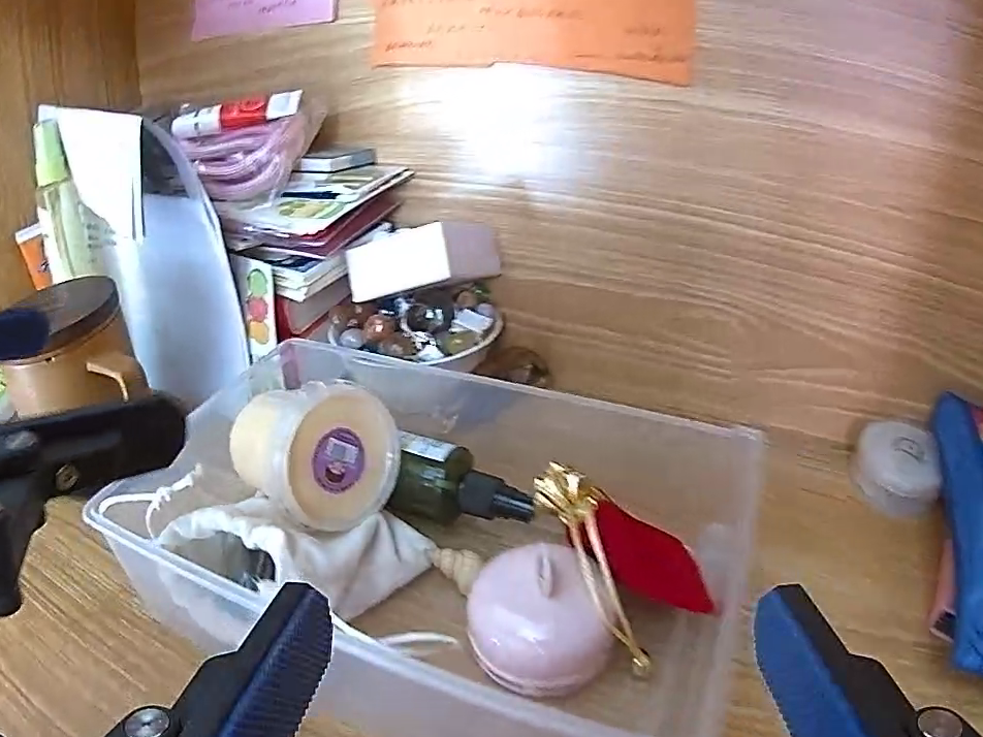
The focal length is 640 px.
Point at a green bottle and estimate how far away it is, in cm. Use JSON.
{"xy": [437, 482], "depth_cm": 30.4}
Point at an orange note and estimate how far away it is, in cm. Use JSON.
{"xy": [632, 26], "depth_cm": 30.5}
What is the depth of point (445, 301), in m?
0.390
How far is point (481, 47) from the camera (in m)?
0.340
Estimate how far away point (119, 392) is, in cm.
30.9
